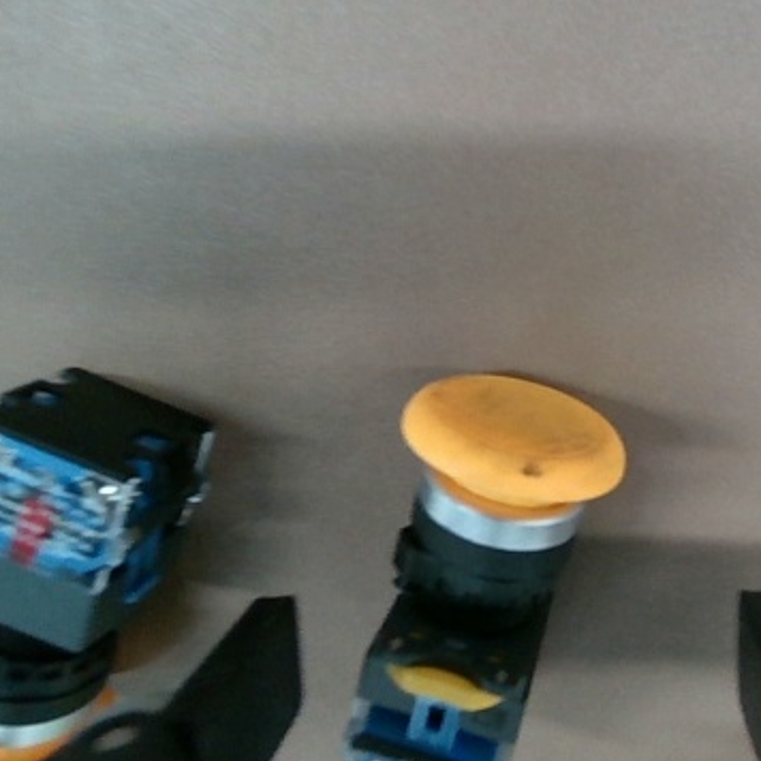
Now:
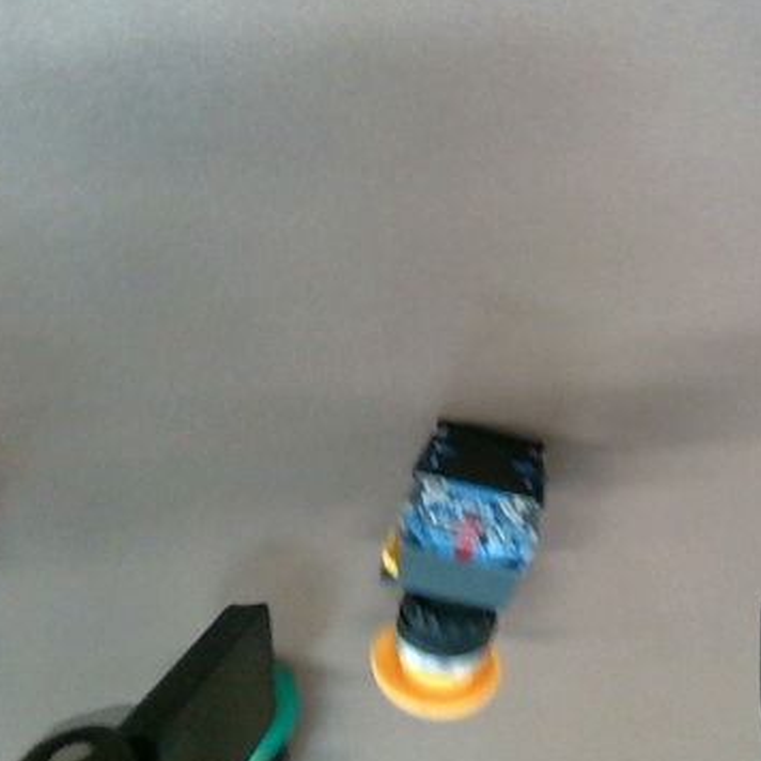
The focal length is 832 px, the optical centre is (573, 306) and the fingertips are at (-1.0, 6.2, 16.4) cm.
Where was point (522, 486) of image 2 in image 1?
[128, 465]
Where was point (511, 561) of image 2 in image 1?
[86, 570]
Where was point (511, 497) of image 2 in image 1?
[102, 476]
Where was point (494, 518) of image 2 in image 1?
[69, 503]
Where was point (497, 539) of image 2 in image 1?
[67, 535]
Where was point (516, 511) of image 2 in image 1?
[100, 498]
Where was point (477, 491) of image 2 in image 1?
[55, 460]
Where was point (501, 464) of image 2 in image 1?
[118, 434]
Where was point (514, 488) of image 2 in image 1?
[111, 465]
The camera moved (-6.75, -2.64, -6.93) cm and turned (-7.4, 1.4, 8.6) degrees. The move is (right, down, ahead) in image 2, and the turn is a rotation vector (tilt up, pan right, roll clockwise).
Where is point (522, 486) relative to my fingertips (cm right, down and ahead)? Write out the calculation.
In image 1: (128, 465)
Lens distortion: small
With the camera's turn undone = (128, 465) rotated by (7.4, -1.4, -8.6) degrees = (132, 423)
Disparity in x = 132 - 522 = -390 px
Pixels from centre = 132 - 573 = -441 px
Depth = (focal length · move right - pixels from centre · move ahead) / disparity = (832 · (-6.75) - (-441) · (-6.93)) / (-390) = (-5616 - 3056.13) / (-390) = -8672.13 / (-390) = 22.2 cm
Right of the camera = (x - centre x) · depth / focal length = (522 - 573) · 22.2 / 832 = -1.4 cm
Down from the camera = (y - centre y) · depth / focal length = (486 - 306) · 22.2 / 832 = 4.8 cm
Offset = (right, down, depth) - fingertips = (-1.4, 4.8, 22.2) - (-1.0, 6.2, 16.4) = (-0.4, -1.4, 5.8) cm
Between the fingers? no
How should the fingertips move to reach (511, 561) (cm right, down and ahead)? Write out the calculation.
In image 1: (86, 570)
Lens distortion: small
With the camera's turn undone = (86, 570) rotated by (7.4, -1.4, -8.6) degrees = (113, 528)
Disparity in x = 113 - 511 = -398 px
Pixels from centre = 113 - 573 = -460 px
Depth = (focal length · move right - pixels from centre · move ahead) / disparity = (832 · (-6.75) - (-460) · (-6.93)) / (-398) = (-5616 - 3187.8) / (-398) = -8803.8 / (-398) = 22.1 cm
Right of the camera = (x - centre x) · depth / focal length = (511 - 573) · 22.1 / 832 = -1.6 cm
Down from the camera = (y - centre y) · depth / focal length = (561 - 306) · 22.1 / 832 = 6.8 cm
Offset = (right, down, depth) - fingertips = (-1.6, 6.8, 22.1) - (-1.0, 6.2, 16.4) = (-0.6, 0.6, 5.7) cm
Between the fingers? no
